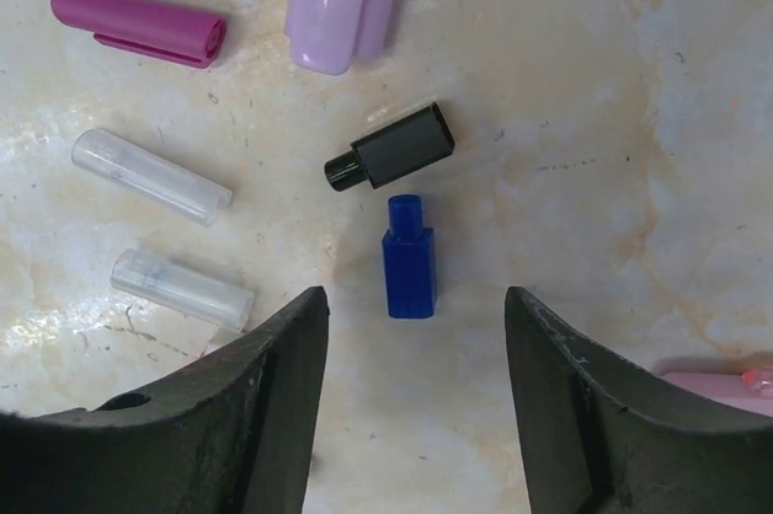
[request] Which way should I jog the tool to line it up with the magenta cap located at (175, 33), left or right?
[reply] Left.
[request] Is the blue cap located at (406, 237) within a radius of 3 cm around the gripper fingertips? Write 1 for yes and 0 for no.
[reply] 1
[request] How far does the hand have to reach forward to get level with the magenta cap located at (175, 33)?
[reply] 3.8 cm.
